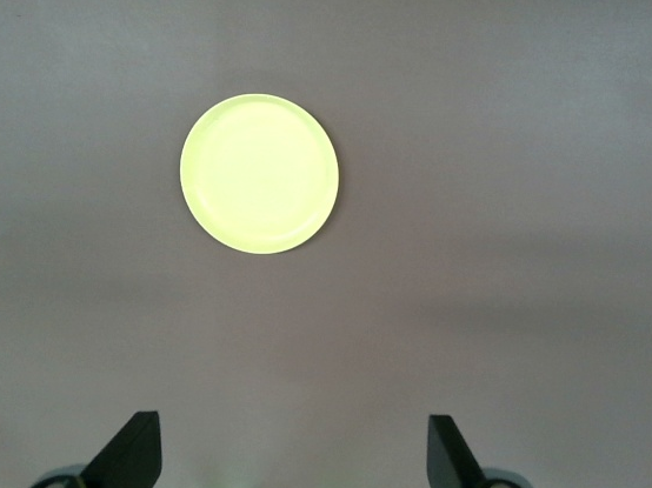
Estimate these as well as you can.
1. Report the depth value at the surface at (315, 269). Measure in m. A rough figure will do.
It's 0.58 m away.
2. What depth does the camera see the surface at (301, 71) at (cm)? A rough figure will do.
About 52 cm from the camera.
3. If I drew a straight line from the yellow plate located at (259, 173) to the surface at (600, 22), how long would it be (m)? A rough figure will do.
roughly 0.41 m
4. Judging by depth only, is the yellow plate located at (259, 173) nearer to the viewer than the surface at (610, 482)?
Yep.
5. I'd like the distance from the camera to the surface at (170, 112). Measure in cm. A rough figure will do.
54 cm, roughly.
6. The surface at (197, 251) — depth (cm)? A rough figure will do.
Somewhere near 58 cm.
